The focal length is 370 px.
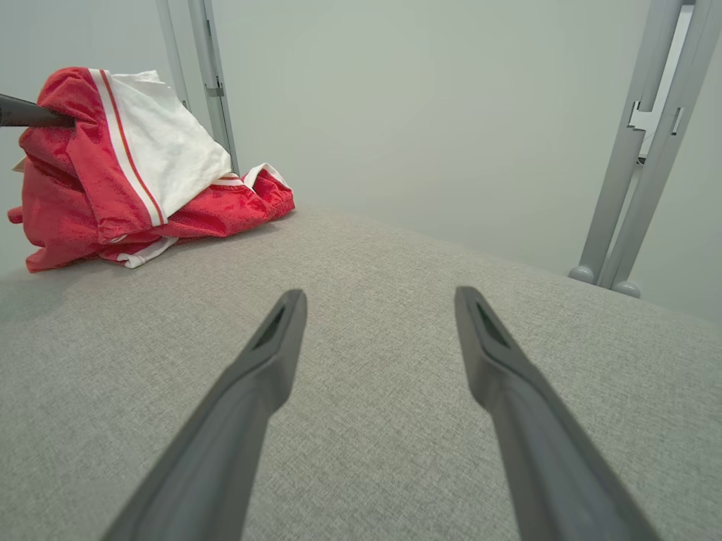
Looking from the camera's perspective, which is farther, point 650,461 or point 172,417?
point 172,417

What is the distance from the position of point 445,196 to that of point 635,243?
33.4 centimetres

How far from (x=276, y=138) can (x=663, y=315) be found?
0.939 metres

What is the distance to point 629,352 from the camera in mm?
251

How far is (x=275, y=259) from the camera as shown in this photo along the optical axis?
0.379 meters

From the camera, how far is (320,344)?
0.260 metres

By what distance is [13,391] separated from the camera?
0.246 m

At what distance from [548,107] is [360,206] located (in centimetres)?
45.5

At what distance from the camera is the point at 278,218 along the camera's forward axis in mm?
494

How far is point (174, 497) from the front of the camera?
5.6cm

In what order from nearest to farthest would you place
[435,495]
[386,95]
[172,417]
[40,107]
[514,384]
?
[514,384], [435,495], [172,417], [40,107], [386,95]

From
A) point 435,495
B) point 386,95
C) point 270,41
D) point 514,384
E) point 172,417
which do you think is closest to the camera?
point 514,384

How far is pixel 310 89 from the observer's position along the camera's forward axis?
0.860 metres

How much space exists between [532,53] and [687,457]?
58.2cm

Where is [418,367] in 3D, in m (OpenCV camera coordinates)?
(0.037, 0.062, 0.238)

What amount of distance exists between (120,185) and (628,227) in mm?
676

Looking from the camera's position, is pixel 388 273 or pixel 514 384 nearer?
pixel 514 384

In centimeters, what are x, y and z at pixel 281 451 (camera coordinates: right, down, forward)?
(-4.1, 9.4, 19.2)

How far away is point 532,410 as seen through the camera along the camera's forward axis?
2.66 inches

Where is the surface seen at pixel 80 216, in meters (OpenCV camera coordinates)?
(-0.273, -0.052, 0.359)

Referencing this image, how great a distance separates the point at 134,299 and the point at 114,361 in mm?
81

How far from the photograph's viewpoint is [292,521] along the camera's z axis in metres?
0.163

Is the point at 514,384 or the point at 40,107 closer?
the point at 514,384
